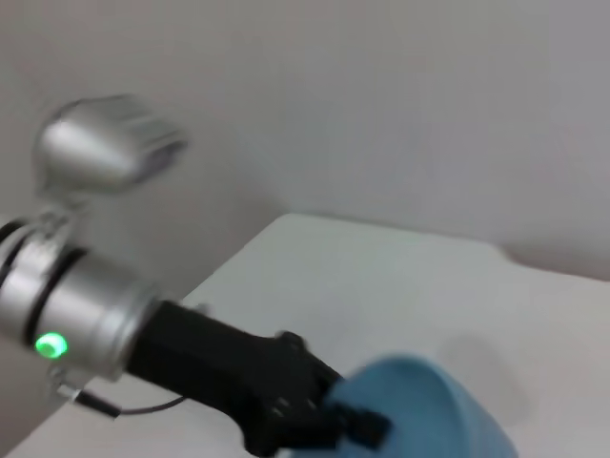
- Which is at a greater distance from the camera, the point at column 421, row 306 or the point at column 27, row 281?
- The point at column 421, row 306 is more distant.
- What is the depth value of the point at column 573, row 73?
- Depth: 40.4 centimetres.
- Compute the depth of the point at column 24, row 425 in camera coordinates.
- 150.1 centimetres, roughly.
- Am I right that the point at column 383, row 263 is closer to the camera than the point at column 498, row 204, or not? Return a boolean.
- False
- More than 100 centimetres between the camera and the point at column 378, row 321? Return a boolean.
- False
